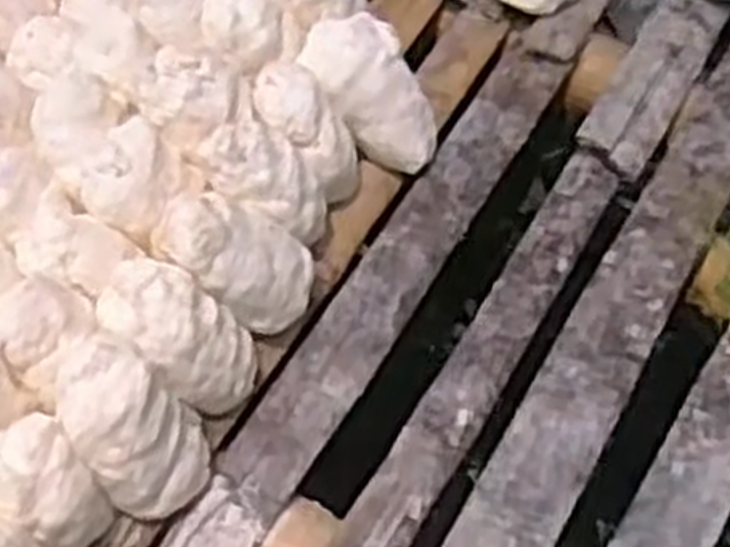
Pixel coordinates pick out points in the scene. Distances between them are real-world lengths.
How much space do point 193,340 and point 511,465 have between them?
202 mm

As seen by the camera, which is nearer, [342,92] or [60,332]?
[60,332]

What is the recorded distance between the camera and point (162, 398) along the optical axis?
665 millimetres

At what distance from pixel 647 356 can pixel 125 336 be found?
327 millimetres

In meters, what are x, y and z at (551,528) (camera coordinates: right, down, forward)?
(0.103, 0.144, 0.725)

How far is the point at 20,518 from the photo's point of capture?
62.3 centimetres

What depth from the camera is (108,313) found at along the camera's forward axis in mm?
693

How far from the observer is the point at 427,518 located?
73.0 cm

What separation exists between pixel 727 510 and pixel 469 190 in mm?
259

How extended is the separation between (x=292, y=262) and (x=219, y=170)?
7.2 cm

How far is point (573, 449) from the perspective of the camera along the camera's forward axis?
0.747m

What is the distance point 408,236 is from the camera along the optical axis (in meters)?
0.821

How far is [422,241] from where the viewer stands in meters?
0.820

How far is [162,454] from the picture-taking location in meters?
0.666

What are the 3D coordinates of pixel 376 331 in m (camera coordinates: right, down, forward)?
(0.005, 0.036, 0.778)

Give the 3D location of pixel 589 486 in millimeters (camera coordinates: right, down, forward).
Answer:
(129, 123, 744)

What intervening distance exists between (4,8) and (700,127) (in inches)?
19.50

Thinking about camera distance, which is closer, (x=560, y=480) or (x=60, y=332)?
(x=60, y=332)

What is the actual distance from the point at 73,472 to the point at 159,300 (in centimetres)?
10.6

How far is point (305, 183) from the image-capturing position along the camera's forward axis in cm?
76.0
